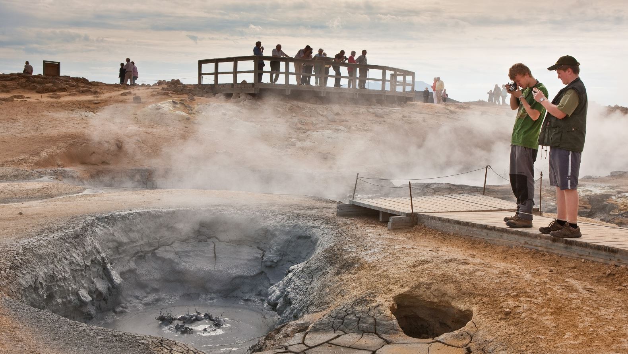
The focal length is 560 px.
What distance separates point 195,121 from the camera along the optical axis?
52.2ft

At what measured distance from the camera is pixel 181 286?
25.6ft

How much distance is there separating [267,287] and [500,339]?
13.9 feet

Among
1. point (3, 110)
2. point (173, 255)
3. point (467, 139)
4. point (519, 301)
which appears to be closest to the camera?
point (519, 301)

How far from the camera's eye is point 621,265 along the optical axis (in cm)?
430

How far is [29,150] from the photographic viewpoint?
12.5 metres

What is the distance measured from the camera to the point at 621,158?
55.9 ft

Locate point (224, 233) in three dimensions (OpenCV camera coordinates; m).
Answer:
(-1.25, 0.79, 7.87)

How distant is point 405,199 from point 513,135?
8.39 ft

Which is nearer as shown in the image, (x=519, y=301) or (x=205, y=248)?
(x=519, y=301)

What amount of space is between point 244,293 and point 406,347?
4.02m

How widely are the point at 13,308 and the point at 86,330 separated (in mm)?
698

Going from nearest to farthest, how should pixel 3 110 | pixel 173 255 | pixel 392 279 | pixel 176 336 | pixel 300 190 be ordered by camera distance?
1. pixel 392 279
2. pixel 176 336
3. pixel 173 255
4. pixel 300 190
5. pixel 3 110

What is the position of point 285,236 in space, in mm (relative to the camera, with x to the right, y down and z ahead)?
(-377, 782, 7348)

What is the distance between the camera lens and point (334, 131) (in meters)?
16.0

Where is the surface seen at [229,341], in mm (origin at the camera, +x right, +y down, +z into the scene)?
(-968, 1870, 6410)

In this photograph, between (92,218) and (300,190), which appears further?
(300,190)

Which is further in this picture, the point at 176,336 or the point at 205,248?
the point at 205,248

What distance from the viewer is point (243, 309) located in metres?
7.38

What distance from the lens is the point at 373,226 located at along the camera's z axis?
687 centimetres

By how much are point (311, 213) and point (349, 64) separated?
37.8 feet

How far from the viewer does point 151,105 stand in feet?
53.9

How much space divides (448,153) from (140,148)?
8927 millimetres
